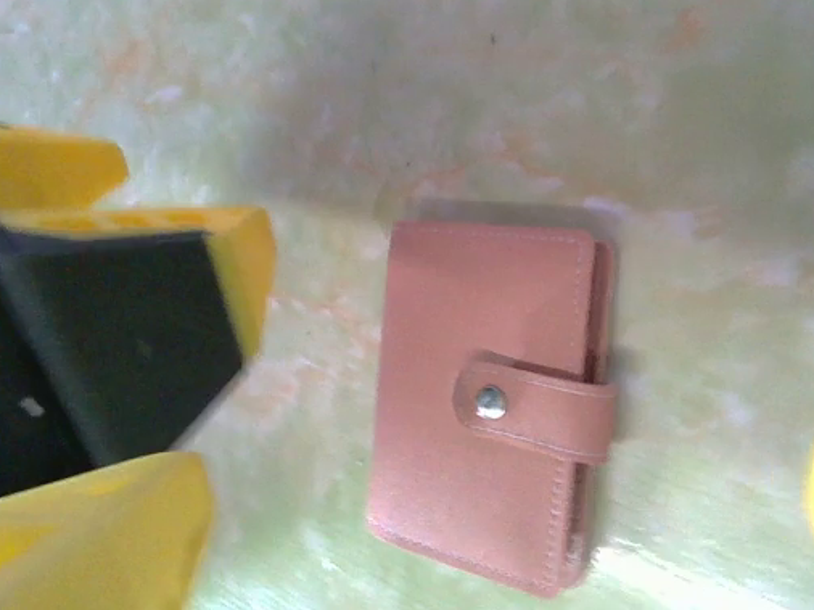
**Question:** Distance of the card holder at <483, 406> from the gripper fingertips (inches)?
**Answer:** It's 3.8 inches.

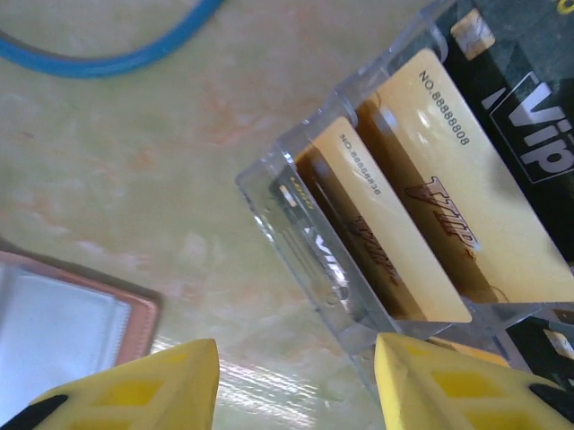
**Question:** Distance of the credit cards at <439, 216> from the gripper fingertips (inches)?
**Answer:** It's 2.7 inches.

